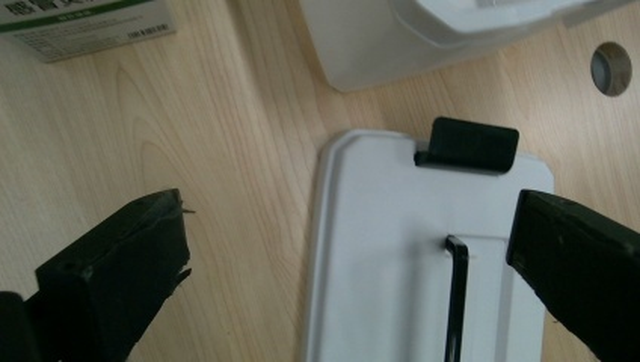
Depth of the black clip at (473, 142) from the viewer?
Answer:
20.8 cm.
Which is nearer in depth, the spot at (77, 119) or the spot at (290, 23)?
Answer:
The spot at (77, 119).
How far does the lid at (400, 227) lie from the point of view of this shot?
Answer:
21.2 cm.
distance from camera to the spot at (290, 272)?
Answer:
22.0 cm.
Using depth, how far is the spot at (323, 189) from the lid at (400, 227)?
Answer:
5.5 cm.
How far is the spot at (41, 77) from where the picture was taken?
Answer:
18.4 cm.
